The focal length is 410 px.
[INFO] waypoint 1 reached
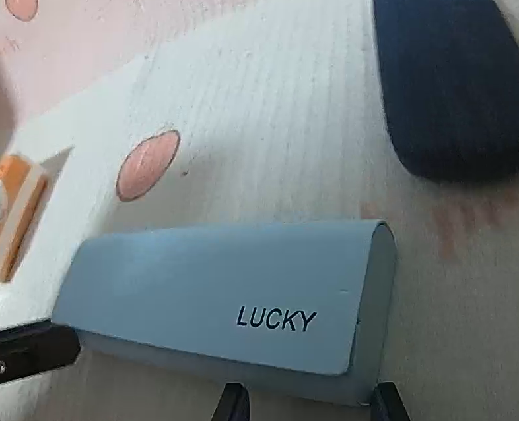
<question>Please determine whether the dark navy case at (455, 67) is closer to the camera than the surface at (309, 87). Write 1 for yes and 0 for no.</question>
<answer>1</answer>
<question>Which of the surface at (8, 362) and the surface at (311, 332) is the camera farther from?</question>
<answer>The surface at (8, 362).</answer>
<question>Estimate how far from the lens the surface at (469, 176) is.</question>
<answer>About 130 mm.</answer>
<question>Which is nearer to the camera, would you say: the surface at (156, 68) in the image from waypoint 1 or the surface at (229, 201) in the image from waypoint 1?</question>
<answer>The surface at (229, 201) in the image from waypoint 1.</answer>
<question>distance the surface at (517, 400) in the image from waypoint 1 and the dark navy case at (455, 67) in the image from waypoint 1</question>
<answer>About 127 mm.</answer>
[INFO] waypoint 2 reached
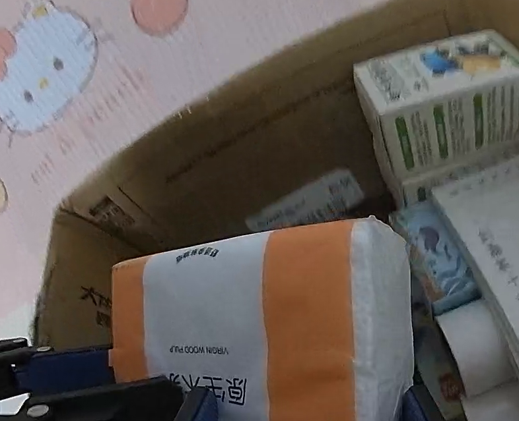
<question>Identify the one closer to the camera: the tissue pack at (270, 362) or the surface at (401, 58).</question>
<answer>The tissue pack at (270, 362).</answer>
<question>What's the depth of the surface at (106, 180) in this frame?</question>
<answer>About 249 mm.</answer>
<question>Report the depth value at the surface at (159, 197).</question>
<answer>About 262 mm.</answer>
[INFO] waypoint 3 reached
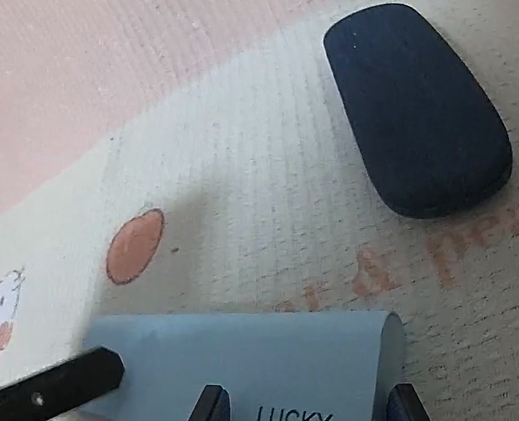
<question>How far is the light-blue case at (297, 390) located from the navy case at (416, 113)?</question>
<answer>About 128 mm.</answer>
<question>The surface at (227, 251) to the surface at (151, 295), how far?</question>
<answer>About 51 mm.</answer>
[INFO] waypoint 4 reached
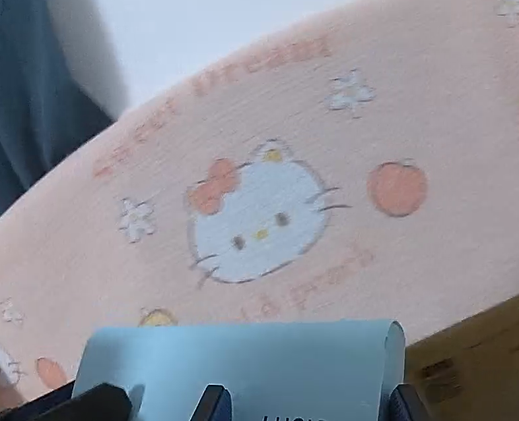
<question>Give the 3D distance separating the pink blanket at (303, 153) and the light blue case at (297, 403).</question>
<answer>About 401 mm.</answer>
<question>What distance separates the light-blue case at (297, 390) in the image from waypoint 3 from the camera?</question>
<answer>About 113 mm.</answer>
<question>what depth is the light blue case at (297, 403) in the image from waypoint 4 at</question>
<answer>About 111 mm.</answer>
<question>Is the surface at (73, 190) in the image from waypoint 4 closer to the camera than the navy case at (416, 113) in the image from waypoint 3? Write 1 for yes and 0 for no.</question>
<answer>0</answer>
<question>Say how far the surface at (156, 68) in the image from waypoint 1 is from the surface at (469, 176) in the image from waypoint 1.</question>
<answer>About 282 mm.</answer>
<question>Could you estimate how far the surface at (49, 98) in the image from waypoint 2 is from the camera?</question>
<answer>About 463 mm.</answer>
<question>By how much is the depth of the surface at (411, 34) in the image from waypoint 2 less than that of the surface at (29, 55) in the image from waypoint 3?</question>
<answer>181 mm.</answer>
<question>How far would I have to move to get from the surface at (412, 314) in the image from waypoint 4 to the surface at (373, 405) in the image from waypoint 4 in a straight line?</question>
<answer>About 379 mm.</answer>
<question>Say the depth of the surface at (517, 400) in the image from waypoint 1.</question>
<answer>About 88 mm.</answer>
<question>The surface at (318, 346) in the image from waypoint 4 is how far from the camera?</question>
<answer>About 123 mm.</answer>
